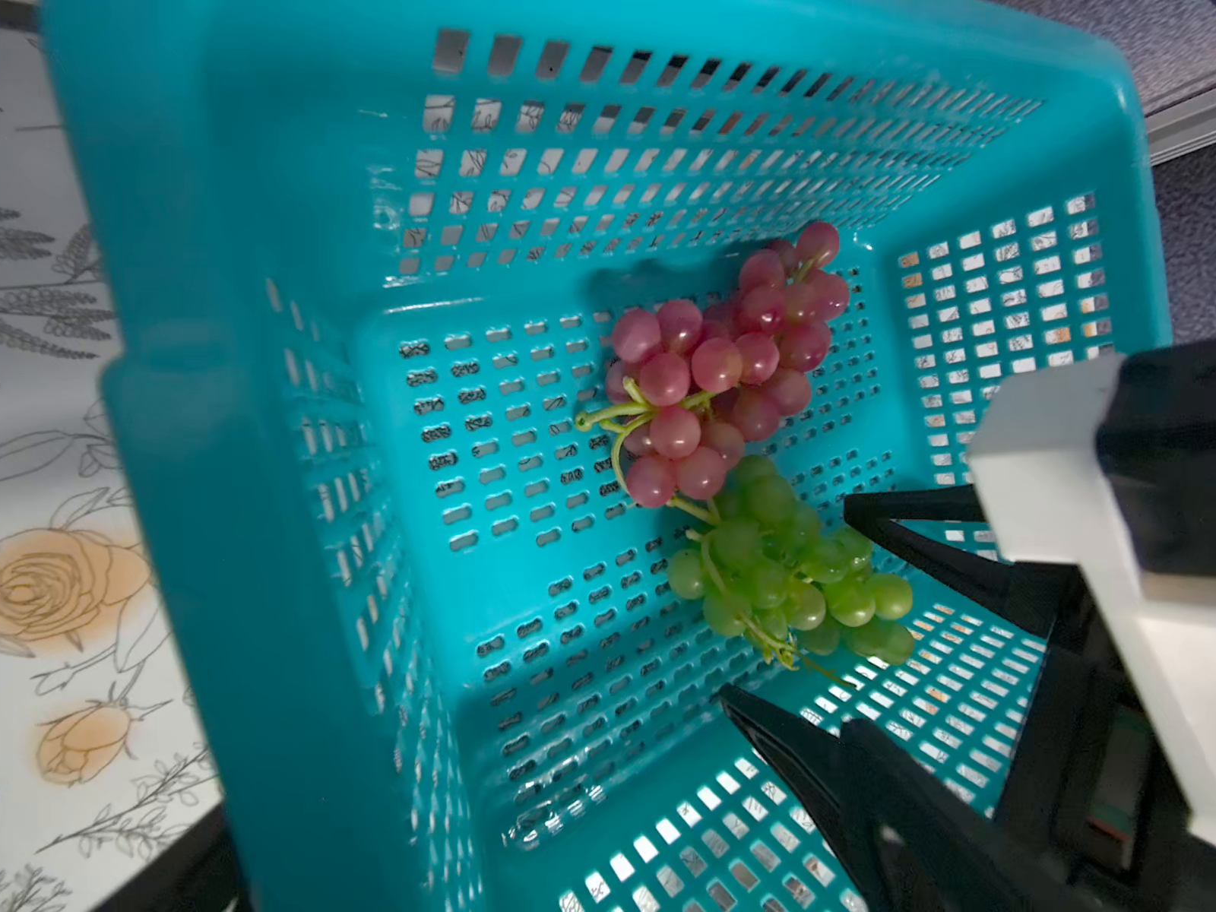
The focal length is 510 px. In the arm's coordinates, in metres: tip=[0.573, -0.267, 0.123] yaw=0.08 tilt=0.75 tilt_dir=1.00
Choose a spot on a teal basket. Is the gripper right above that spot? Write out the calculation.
Teal basket: pixel (392, 194)
Where the gripper would land: (449, 638)
Error right in the image ≈ -0.031 m
Error up in the image ≈ 0.110 m
Image right, in the arm's axes = (cos(yaw), sin(yaw)) = (cos(0.08), sin(0.08)) = (0.997, 0.080)
Image up, in the arm's axes = (-sin(yaw), cos(yaw)) = (-0.080, 0.997)
Move = error right * image right + error up * image up = -0.031 * (0.997, 0.080) + 0.110 * (-0.080, 0.997) = (-0.040, 0.107) m
New position = tip + move = (0.573, -0.267) + (-0.040, 0.107) = (0.533, -0.160) m
Length of the move = sqrt((-0.040)^2 + 0.107^2) = 0.114 m
Lined up (within 0.02 m)? 0.114 >= 0.02, so no
